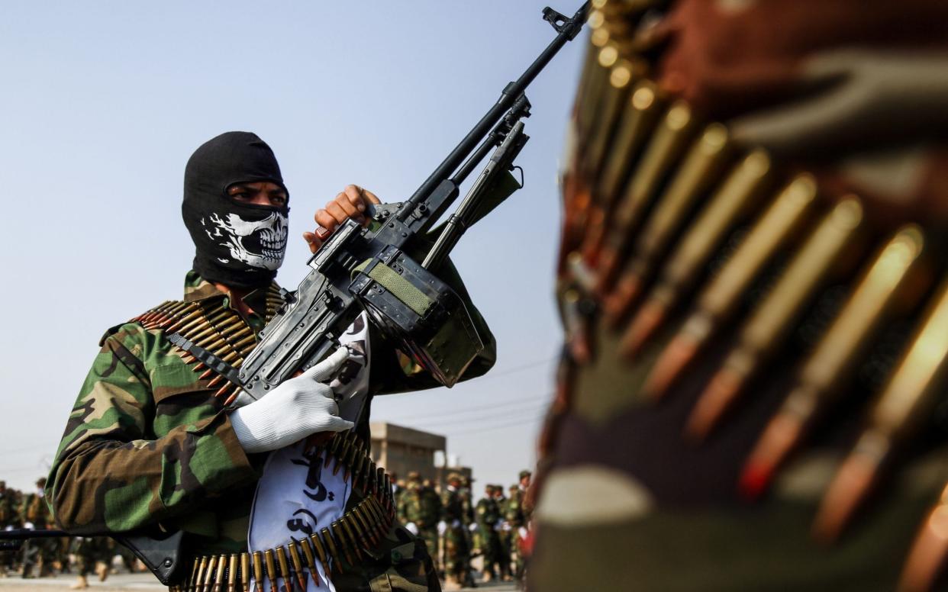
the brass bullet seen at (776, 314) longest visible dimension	75 mm
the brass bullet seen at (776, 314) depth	371 mm
